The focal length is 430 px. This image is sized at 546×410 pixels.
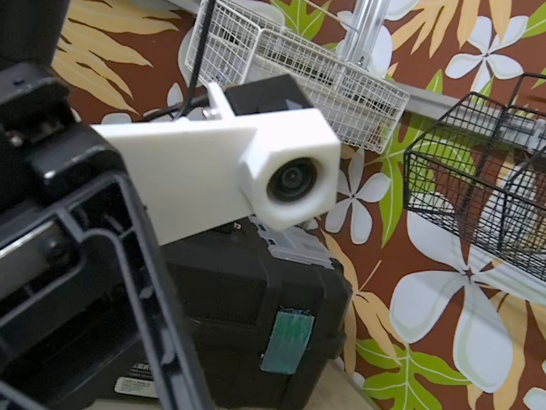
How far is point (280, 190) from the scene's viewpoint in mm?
162

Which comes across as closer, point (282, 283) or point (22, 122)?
point (22, 122)

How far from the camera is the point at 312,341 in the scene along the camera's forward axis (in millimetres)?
478

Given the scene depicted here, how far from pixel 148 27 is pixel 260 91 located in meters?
0.464

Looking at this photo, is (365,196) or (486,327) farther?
(365,196)

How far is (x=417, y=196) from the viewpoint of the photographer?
634 mm

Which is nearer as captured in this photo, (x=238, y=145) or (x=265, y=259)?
(x=238, y=145)

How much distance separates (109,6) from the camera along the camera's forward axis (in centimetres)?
53.4

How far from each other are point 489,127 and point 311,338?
1.038 feet

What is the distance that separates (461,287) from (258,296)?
0.291 m

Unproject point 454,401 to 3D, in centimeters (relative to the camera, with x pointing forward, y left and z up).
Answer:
(54.9, -24.0, -24.5)

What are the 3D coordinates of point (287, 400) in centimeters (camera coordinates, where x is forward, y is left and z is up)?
(50.5, -1.7, -22.6)

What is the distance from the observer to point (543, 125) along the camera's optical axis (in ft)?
1.605

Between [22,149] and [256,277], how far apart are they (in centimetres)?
35.0

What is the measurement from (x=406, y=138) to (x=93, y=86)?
438 millimetres

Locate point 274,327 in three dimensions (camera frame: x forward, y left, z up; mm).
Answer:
(457, -2, -126)

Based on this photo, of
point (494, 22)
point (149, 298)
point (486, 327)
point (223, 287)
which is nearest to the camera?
point (149, 298)

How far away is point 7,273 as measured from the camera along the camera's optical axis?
9.7cm

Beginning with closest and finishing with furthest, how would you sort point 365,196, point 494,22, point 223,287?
point 223,287 < point 494,22 < point 365,196

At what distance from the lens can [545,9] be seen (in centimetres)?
53.5

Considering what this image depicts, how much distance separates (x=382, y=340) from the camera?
25.55 inches

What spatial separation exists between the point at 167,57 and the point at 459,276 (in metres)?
0.470

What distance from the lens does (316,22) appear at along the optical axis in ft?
2.281
